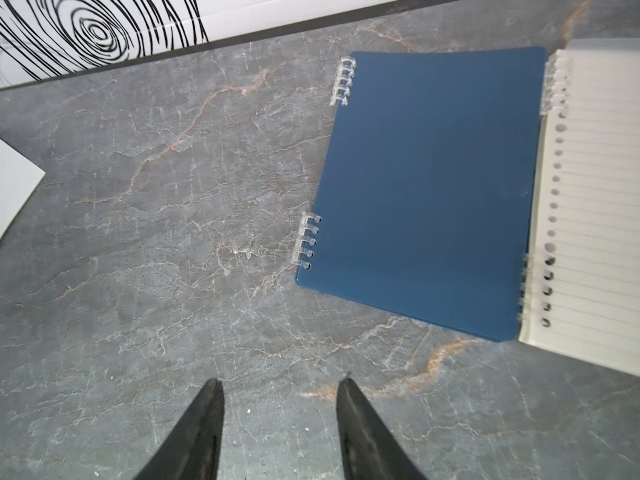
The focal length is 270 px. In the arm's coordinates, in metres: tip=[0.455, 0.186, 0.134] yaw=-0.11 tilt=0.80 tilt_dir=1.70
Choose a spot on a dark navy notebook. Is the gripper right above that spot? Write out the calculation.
Dark navy notebook: at (427, 187)
Going straight down, the gripper lands at: (319, 358)
Offset right in the picture: about 0.091 m
Offset up in the picture: about 0.120 m
Picture right, in the arm's axes = (cos(yaw), sin(yaw)) = (cos(-0.11), sin(-0.11)) = (0.994, -0.110)
Picture up, in the arm's axes = (-sin(yaw), cos(yaw)) = (0.110, 0.994)
Move = offset right * picture right + offset up * picture up = 0.091 * (0.994, -0.110) + 0.120 * (0.110, 0.994) = (0.104, 0.109) m
Goal = tip + move = (0.455, 0.186) + (0.104, 0.109) = (0.559, 0.295) m
Distance to move = sqrt(0.104^2 + 0.109^2) = 0.151 m
Lined up (within 0.02 m)? 0.151 >= 0.02, so no
